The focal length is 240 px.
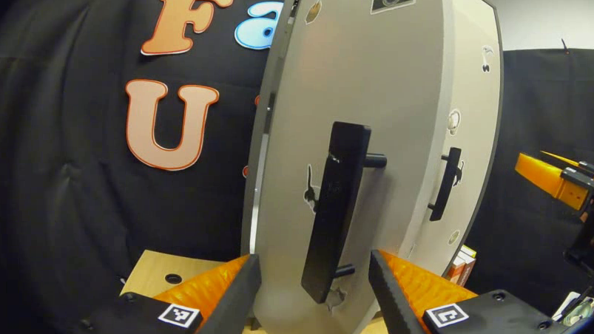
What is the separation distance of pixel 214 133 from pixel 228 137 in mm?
46

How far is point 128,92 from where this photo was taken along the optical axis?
1.833 ft

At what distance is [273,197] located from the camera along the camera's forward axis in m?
0.315

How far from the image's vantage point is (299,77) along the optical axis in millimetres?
270

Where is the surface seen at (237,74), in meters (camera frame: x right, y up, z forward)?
(-0.184, 0.314, 0.648)

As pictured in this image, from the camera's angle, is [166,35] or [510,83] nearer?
[166,35]

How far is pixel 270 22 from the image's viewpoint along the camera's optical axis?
2.079 feet

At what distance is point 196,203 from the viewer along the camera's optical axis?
73.0 cm

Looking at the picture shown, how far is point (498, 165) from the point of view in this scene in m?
0.980

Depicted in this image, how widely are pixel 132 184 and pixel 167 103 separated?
32.6 centimetres

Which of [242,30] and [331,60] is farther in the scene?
[242,30]

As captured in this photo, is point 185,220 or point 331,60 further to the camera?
point 185,220

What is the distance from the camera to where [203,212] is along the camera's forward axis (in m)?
0.747

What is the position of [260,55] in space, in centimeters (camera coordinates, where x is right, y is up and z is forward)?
(-12.2, 39.2, 65.3)

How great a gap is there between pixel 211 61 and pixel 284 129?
0.506 m

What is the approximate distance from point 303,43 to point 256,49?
1.544 feet

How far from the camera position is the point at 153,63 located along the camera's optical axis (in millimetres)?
563

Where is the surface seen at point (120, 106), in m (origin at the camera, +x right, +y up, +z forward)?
(-0.561, 0.199, 0.569)

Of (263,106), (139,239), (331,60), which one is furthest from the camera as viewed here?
(139,239)

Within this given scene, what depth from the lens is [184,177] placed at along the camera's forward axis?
69.2cm

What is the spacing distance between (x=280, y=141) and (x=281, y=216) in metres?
0.110

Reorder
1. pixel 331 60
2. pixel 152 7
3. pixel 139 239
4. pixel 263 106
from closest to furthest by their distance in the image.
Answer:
pixel 331 60 → pixel 263 106 → pixel 152 7 → pixel 139 239

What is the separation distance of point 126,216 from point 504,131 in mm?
1901
